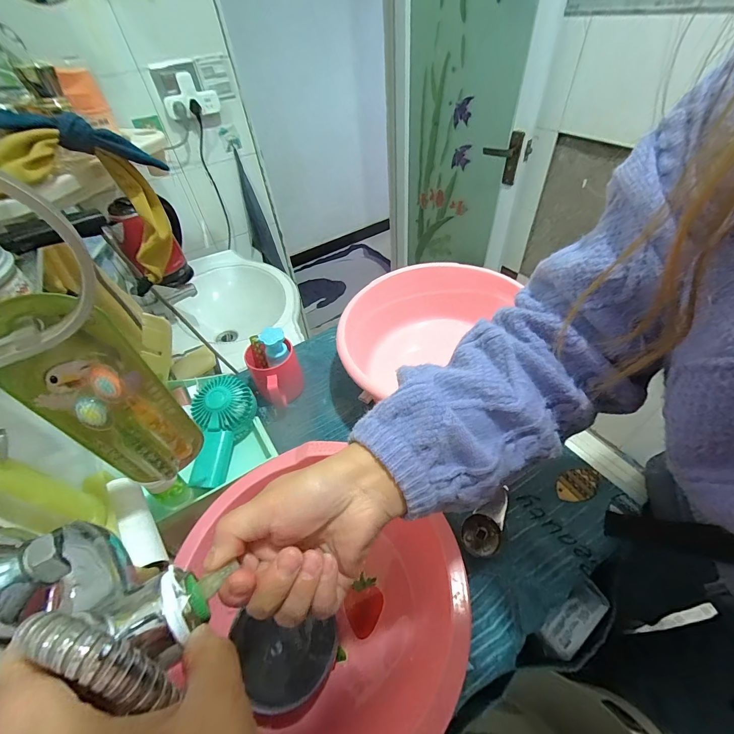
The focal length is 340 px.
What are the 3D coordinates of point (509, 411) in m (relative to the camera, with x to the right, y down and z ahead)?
(0.098, 0.031, 0.233)

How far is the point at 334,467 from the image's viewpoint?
21.7 centimetres

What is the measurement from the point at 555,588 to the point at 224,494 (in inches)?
15.83

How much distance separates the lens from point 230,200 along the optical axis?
1161 mm

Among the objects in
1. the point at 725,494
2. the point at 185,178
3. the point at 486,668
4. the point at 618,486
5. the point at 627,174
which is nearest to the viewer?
the point at 725,494

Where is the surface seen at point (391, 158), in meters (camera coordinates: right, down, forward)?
(0.106, -0.902, 1.463)

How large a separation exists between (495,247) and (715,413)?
123.4cm

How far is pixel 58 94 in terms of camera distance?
0.30 metres

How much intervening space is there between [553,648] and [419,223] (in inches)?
57.44

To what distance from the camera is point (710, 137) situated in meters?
0.17

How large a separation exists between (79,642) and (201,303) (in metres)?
0.95

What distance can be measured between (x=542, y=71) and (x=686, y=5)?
0.28 meters

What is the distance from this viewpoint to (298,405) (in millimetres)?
617

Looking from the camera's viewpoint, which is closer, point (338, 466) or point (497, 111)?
point (338, 466)

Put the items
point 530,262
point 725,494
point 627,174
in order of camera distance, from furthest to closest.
point 530,262 > point 627,174 > point 725,494

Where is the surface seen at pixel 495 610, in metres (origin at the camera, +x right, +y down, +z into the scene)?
(0.148, 0.281, 0.390)

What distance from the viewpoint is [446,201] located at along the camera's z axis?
133.4cm

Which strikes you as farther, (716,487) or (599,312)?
(599,312)

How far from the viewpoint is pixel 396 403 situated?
23.1cm

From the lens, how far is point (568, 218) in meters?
1.11

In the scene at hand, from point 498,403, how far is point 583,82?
3.652 feet

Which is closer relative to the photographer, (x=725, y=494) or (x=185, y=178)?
(x=725, y=494)

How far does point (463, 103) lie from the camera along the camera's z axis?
3.546 ft
